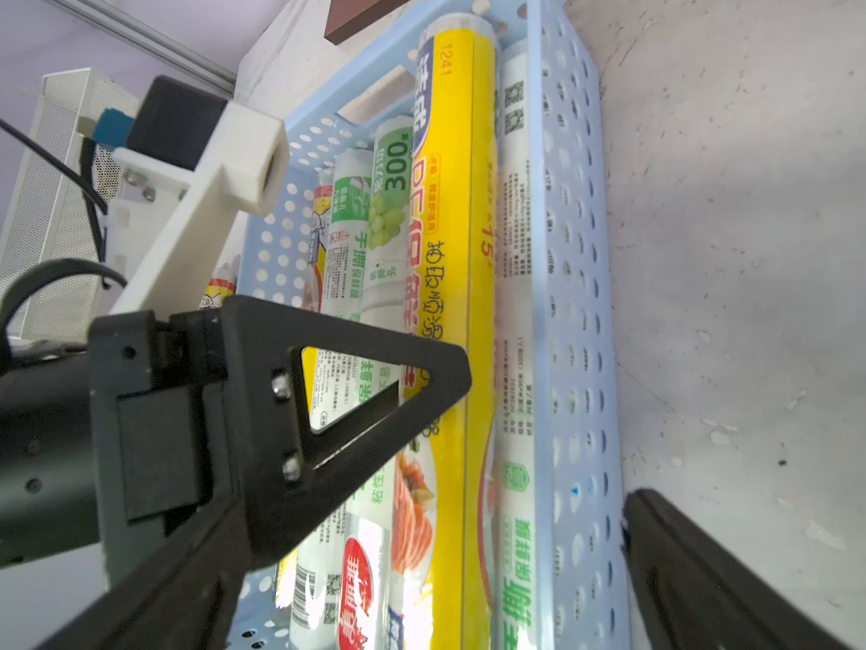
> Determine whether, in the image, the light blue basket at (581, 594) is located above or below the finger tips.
below
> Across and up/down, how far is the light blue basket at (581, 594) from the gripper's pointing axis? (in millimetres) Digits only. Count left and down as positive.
(-49, 55)
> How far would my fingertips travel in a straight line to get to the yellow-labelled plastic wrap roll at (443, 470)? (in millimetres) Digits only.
50
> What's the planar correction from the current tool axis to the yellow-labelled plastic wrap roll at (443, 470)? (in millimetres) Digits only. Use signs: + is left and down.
(-4, 32)
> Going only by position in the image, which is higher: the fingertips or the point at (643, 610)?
the fingertips
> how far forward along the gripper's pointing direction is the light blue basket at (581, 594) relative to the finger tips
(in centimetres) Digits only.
1.3
